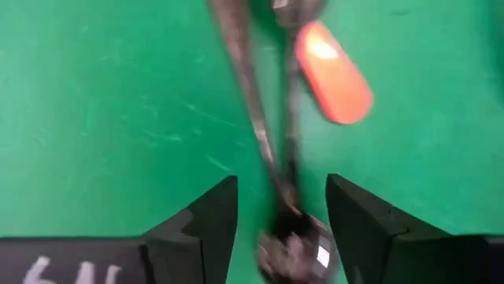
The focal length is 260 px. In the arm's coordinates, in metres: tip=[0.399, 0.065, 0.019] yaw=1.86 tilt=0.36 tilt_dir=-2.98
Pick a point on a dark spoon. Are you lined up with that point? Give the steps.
Dark spoon: pixel (252, 118)
Going straight down, the gripper lands at: (275, 181)
Error right in the picture ≈ -0.012 m
Error up in the picture ≈ 0.031 m
Picture right, in the arm's axes = (cos(yaw), sin(yaw)) = (cos(1.86), sin(1.86)) = (-0.285, 0.958)
Picture up, in the arm's axes = (-sin(yaw), cos(yaw)) = (-0.958, -0.285)
Move = error right × picture right + error up × picture up = -0.012 × (-0.285, 0.958) + 0.031 × (-0.958, -0.285) = (-0.026, -0.020) m
Goal = tip + move = (0.399, 0.065) + (-0.026, -0.020) = (0.373, 0.045) m
Distance to move = √((-0.026)² + (-0.020)²) = 0.033 m
Lined up (within 0.02 m)? 0.033 ≥ 0.02, so no
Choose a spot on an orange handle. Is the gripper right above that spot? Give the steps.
Orange handle: pixel (335, 72)
Going straight down, the gripper lands at: (275, 181)
Error right in the picture ≈ 0.025 m
Error up in the picture ≈ 0.050 m
Picture right, in the arm's axes = (cos(yaw), sin(yaw)) = (cos(1.86), sin(1.86)) = (-0.285, 0.958)
Picture up, in the arm's axes = (-sin(yaw), cos(yaw)) = (-0.958, -0.285)
Move = error right × picture right + error up × picture up = 0.025 × (-0.285, 0.958) + 0.050 × (-0.958, -0.285) = (-0.055, 0.010) m
Goal = tip + move = (0.399, 0.065) + (-0.055, 0.010) = (0.344, 0.075) m
Distance to move = √((-0.055)² + 0.010²) = 0.056 m
Lined up (within 0.02 m)? 0.056 ≥ 0.02, so no
